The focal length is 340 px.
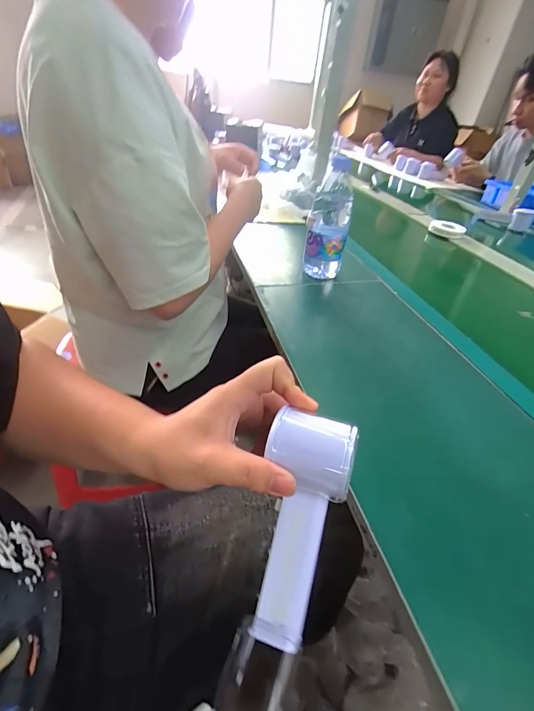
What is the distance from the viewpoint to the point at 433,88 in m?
2.009

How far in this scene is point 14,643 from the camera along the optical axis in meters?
0.235

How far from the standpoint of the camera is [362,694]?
0.700 m

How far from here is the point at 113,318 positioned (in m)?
0.588

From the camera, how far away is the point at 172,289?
47.2 centimetres

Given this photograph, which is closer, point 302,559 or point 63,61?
point 302,559

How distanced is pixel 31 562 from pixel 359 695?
77.6cm

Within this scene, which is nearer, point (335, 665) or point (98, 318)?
point (98, 318)

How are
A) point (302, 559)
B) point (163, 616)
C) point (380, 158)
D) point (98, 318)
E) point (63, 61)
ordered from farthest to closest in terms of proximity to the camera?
point (380, 158), point (98, 318), point (63, 61), point (163, 616), point (302, 559)

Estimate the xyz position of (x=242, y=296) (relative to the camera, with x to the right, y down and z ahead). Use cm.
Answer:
(-6.6, -16.1, 93.1)

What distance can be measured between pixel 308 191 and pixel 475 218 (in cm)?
72.4

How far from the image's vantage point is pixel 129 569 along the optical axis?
0.327 m

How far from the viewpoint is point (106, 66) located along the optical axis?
0.350 meters

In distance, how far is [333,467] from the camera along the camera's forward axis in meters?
0.235

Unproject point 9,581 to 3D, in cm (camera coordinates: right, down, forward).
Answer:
(-18.8, 16.6, 25.0)

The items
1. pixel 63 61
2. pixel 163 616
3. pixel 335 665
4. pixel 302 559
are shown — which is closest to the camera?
pixel 302 559

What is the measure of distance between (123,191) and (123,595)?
424 millimetres

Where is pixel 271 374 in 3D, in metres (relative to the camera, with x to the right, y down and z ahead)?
(0.004, 0.014, 0.259)

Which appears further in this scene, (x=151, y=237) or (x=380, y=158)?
(x=380, y=158)

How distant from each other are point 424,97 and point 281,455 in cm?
260.0

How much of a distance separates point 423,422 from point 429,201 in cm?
145.1

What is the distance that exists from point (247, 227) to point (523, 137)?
1479 mm

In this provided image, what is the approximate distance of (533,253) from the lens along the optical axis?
111.6 centimetres
